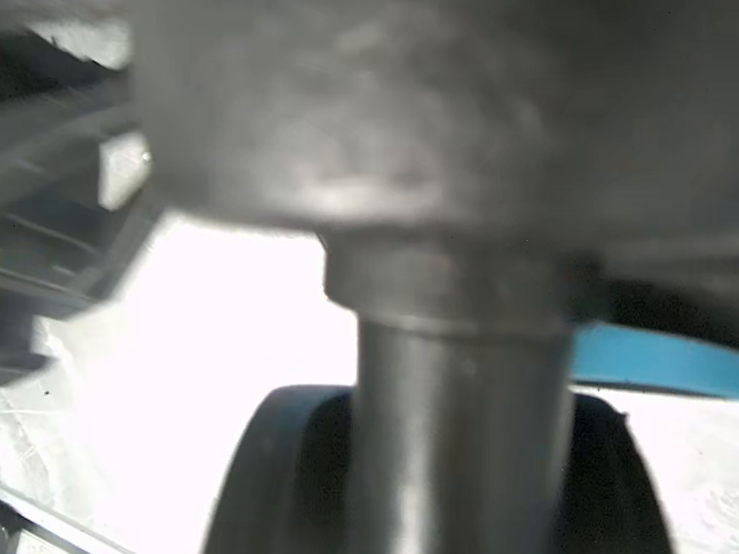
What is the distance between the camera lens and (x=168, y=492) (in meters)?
0.379

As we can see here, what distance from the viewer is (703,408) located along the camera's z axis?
0.903 feet

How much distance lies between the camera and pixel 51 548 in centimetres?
41.5

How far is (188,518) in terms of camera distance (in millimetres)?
379

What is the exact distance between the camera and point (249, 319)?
1.098 feet

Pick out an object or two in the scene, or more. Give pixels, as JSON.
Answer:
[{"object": "blurred black wheel mount", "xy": [453, 36]}]

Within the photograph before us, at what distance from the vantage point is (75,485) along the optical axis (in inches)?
15.70

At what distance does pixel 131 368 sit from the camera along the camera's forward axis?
1.199 feet

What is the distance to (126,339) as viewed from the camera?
36.2 cm
